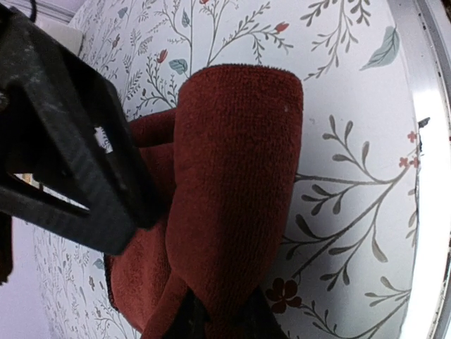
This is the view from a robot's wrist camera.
What's the image-vertical offset of the towel at (220,155) from the gripper's line in the wrist camera?

A correction of 2.3 inches up.

